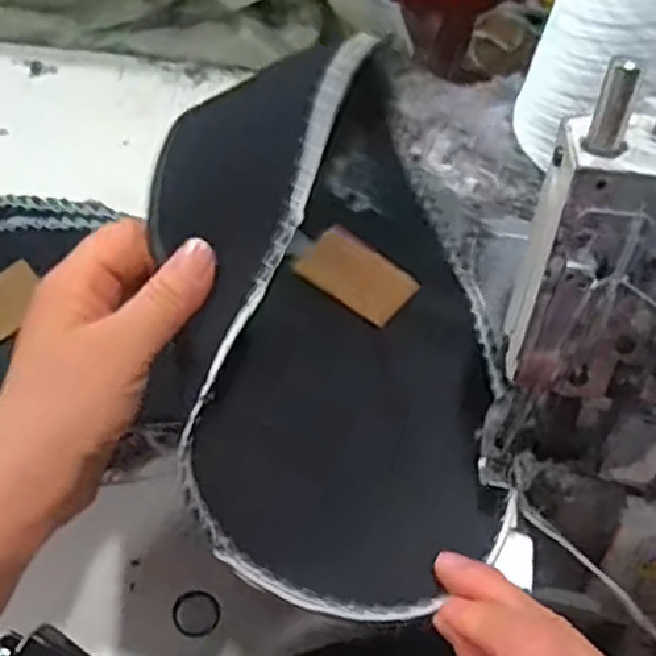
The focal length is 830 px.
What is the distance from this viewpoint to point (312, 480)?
352mm

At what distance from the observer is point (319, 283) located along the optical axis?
0.405m

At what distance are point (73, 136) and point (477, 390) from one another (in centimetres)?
39.3

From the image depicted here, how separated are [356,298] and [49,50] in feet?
1.306

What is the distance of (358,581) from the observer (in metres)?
0.323

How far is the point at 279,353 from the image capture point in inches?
15.10

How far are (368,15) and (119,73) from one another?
0.620 ft

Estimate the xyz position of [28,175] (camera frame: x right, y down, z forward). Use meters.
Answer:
(-0.215, -0.103, 0.622)

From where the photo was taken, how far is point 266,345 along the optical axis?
38.4cm

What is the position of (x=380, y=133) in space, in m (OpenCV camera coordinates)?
(0.026, -0.093, 0.445)

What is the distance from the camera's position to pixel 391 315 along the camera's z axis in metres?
0.399

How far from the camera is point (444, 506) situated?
34.6cm

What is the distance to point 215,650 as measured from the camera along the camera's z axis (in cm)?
41.5

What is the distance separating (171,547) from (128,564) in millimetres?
25

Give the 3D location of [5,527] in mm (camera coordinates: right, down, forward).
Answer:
(-122, 76, 302)

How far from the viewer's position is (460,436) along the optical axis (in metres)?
0.364
